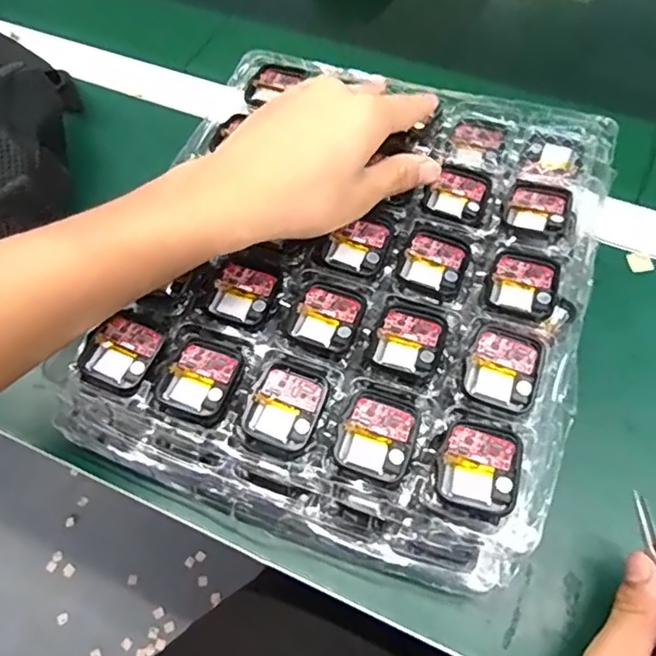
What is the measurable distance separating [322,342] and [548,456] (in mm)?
128

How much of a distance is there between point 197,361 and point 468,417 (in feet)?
0.479

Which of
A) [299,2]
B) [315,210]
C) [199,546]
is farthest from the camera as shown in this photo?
[299,2]

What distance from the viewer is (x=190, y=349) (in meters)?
0.316

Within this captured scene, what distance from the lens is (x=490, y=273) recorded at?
0.331 metres

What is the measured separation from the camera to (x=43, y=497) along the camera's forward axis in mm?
1051

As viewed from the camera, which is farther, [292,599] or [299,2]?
[299,2]

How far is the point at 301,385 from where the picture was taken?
30.2 centimetres

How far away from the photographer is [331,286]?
1.090 ft

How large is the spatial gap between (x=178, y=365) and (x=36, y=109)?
0.774 ft

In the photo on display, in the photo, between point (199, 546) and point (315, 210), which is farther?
point (199, 546)

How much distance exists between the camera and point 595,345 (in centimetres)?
39.6

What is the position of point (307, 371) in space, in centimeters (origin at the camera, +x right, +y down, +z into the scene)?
(-1.1, 2.3, 30.6)

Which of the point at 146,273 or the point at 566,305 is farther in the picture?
the point at 566,305

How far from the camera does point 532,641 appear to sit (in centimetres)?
31.4

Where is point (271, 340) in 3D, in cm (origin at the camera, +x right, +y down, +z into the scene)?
(-3.1, 0.7, 31.5)

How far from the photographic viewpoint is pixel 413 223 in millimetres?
349

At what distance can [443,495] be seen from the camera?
0.897 ft

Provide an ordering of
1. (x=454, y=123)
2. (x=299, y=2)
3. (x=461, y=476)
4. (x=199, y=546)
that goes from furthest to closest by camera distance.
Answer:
(x=299, y=2)
(x=199, y=546)
(x=454, y=123)
(x=461, y=476)

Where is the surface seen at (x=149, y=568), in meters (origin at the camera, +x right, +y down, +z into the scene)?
(-0.309, 0.416, 0.999)

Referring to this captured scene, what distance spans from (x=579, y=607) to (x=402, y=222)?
0.241 meters

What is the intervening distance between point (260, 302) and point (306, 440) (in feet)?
0.278

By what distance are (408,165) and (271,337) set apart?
0.427ft
